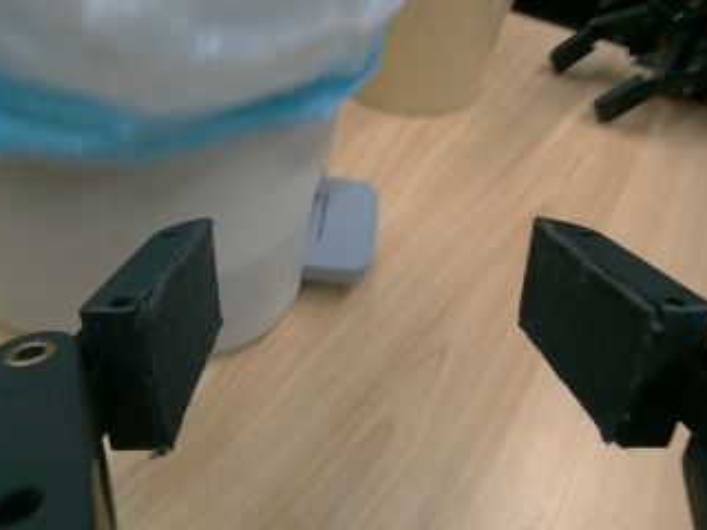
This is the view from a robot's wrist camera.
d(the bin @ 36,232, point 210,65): 4 in
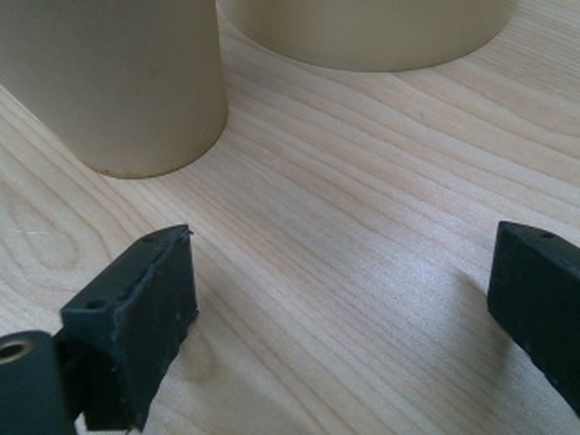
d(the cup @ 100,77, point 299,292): 3 in
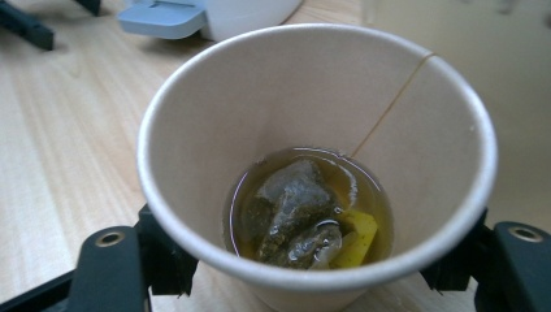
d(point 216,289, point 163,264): 2 in
